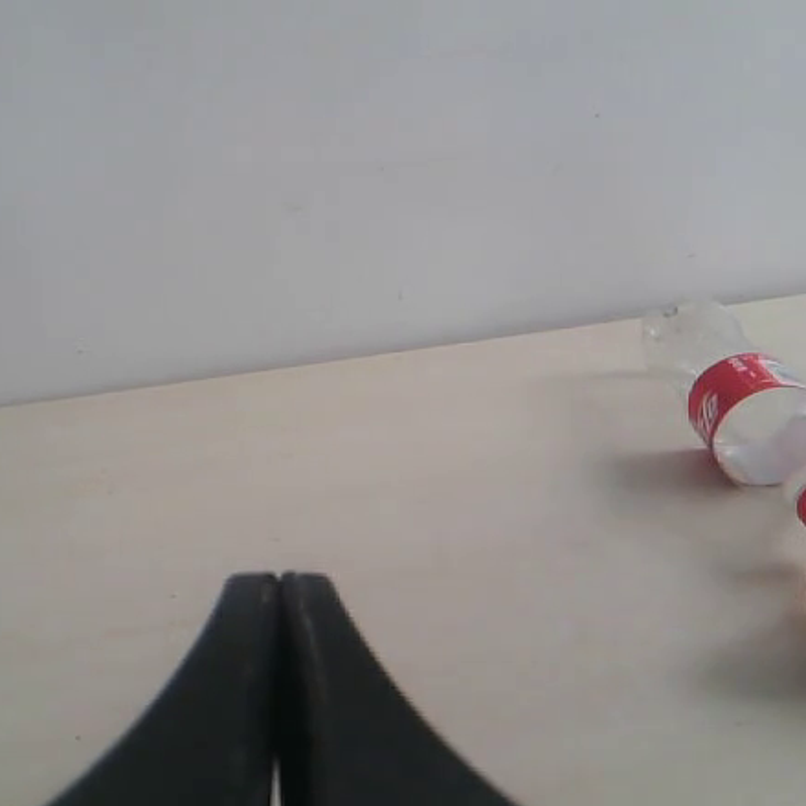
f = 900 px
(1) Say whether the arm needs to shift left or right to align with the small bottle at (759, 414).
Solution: Right.
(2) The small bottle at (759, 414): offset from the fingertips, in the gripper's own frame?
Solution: Right 25.3 cm, down 10.5 cm and forward 34.9 cm.
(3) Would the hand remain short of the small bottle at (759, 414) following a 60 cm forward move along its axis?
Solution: No.
